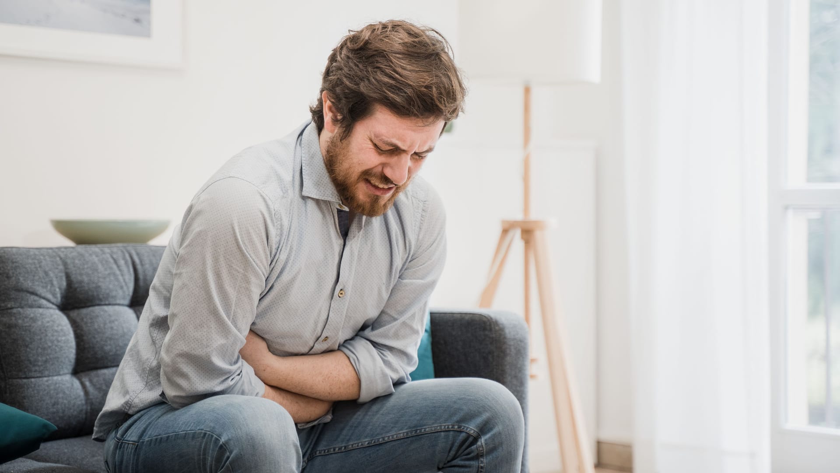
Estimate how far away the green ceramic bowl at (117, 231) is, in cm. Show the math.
Opposite edges: (51, 224), (170, 224)
Physical size ~ 25.4 cm
Size in the image = 170 - 51 = 119 px
Focal length ~ 1900 px
Depth = focal length * physical size / size in the image = 1900 * 25.4 / 119 = 405.5 cm
